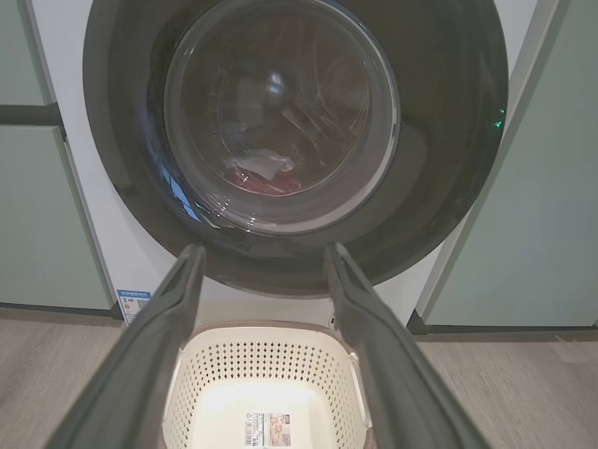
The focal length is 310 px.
(1) How far from the camera would you say point [93, 298] is?
Solution: Approx. 59.3 cm
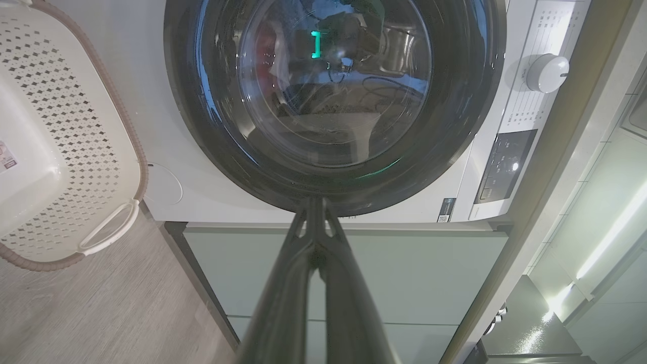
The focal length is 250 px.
(2) How far from the camera would you say point [470, 245] is?
Solution: Approx. 56.9 cm
